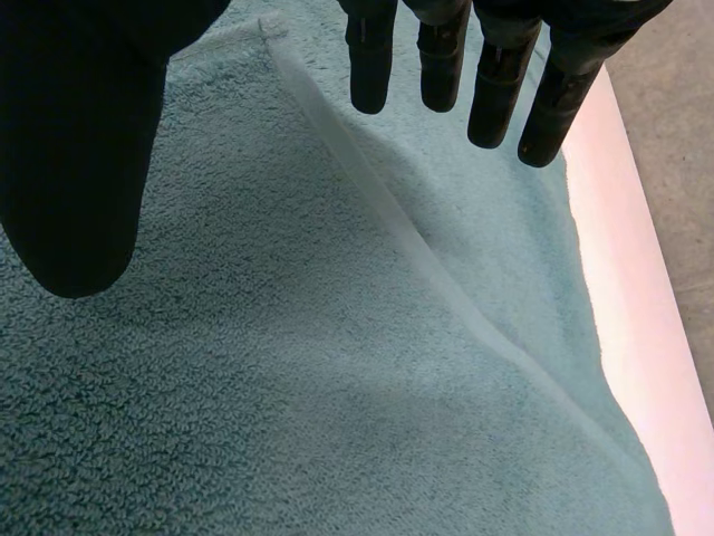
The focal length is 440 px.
Checking: how far is the point at (629, 74) from my camera right now? (in inches) Number only. Answer: 24.4
What is the Euclidean distance between the point at (629, 74) and the point at (634, 173)? (in inches) Number only. Answer: 6.6
Looking at this photo, what's the depth of the point at (621, 403)? (in inches) Number only. Answer: 13.1
what is distance of the point at (703, 360) to the camera
(in inches) Number only. Answer: 18.5
Which is nearer to us in this shot, the point at (653, 44) or the point at (582, 220)? Answer: point at (582, 220)
Camera distance of the point at (634, 173)? (in inches) Number only. Answer: 22.1
At what distance from the camera does the point at (696, 38) appear? (in inches) Number only. Answer: 22.1
If I drew a straight line from the point at (621, 403) to the point at (703, 360), how long would it be? (in inches) Number only. Answer: 8.7
